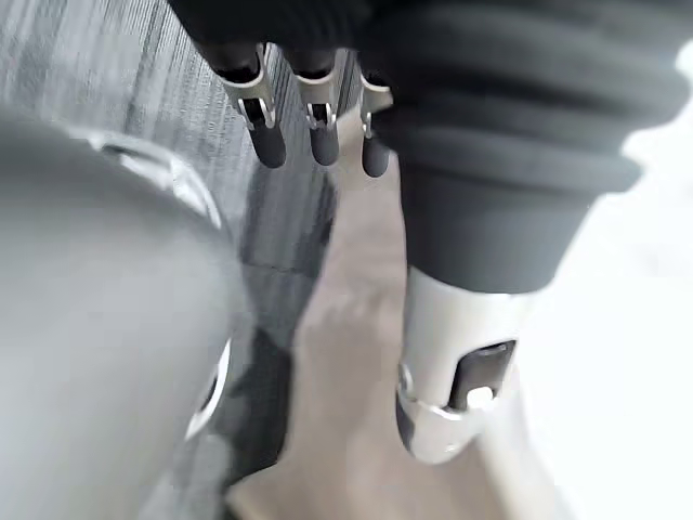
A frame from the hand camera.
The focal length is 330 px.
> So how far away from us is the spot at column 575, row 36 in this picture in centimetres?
approx. 4.2 cm
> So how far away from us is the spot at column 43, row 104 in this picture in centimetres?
approx. 47.1 cm
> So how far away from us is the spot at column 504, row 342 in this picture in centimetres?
approx. 6.7 cm
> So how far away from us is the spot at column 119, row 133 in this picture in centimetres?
approx. 50.7 cm
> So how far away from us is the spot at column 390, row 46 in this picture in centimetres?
approx. 5.1 cm
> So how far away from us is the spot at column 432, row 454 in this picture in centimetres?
approx. 8.7 cm
